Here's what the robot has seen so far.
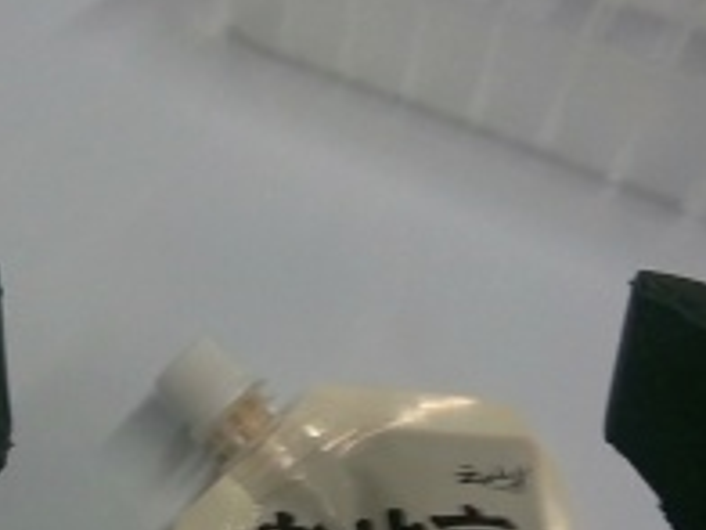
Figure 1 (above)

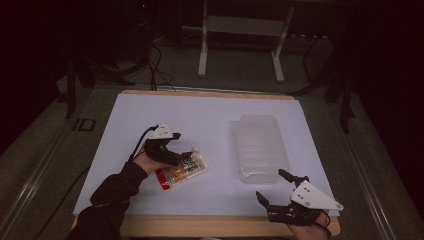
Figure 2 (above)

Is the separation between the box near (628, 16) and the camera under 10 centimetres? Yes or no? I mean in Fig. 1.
No.

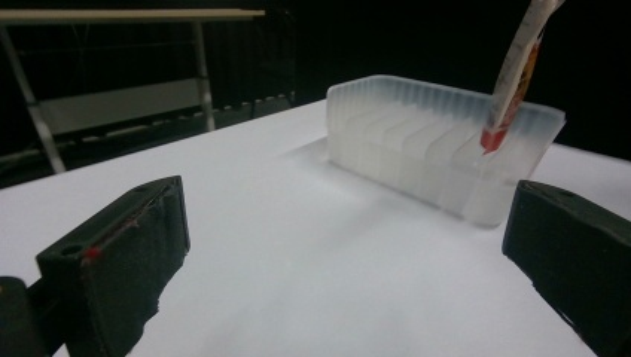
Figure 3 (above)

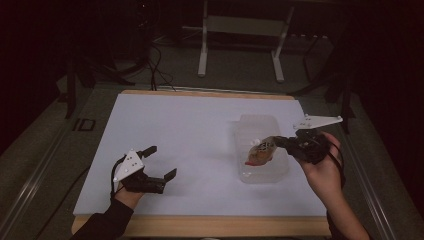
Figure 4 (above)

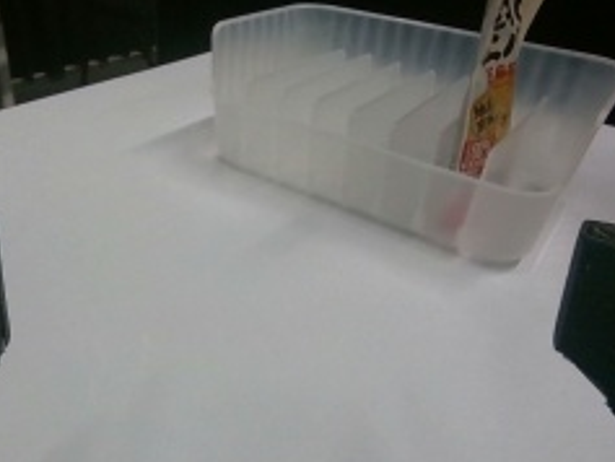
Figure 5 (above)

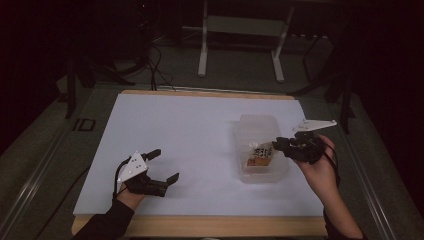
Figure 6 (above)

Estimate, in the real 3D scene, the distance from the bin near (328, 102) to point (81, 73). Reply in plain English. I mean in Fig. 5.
Looks like 246.3 centimetres.

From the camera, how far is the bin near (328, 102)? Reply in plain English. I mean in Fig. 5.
I'd estimate 34.3 centimetres.

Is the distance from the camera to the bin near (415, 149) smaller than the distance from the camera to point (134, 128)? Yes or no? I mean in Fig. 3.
Yes.

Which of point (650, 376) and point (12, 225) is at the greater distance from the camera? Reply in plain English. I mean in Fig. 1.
Point (12, 225) is further away.

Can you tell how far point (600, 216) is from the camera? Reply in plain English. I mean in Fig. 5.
Depth: 39.3 centimetres.

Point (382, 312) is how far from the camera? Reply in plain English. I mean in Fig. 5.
About 28.3 centimetres from the camera.

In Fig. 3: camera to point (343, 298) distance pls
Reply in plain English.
Its depth is about 23.5 centimetres.

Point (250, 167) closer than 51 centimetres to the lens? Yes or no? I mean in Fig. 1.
Yes.

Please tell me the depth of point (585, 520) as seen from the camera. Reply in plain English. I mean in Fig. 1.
Point (585, 520) sits about 19.6 centimetres away.

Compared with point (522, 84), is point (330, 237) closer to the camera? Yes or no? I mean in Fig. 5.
Yes.

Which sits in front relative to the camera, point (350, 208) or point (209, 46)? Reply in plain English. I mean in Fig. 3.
Point (350, 208), it seems.

